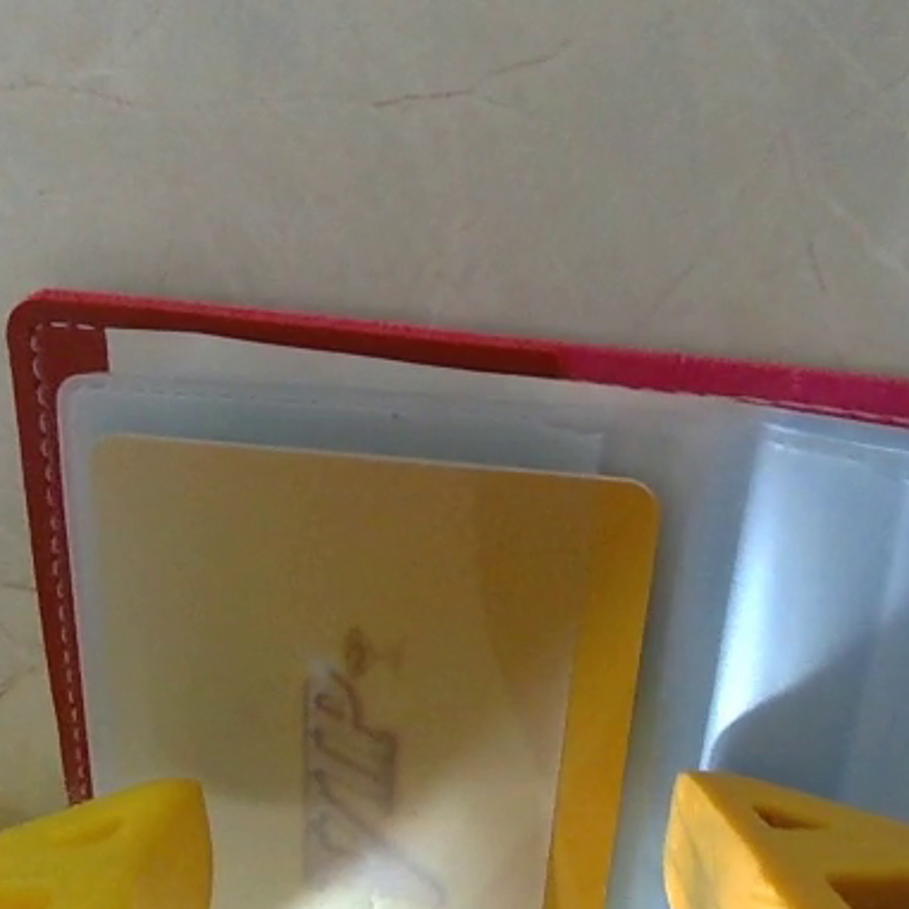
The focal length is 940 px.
[INFO] the card holder at [51, 521] L/R of the jaws: Left
[INFO] the yellow card at [361, 688] lateral displacement relative to the gripper: Left 0.8 cm
[INFO] the card holder at [51, 521] along-axis distance ahead of gripper: 3.0 cm
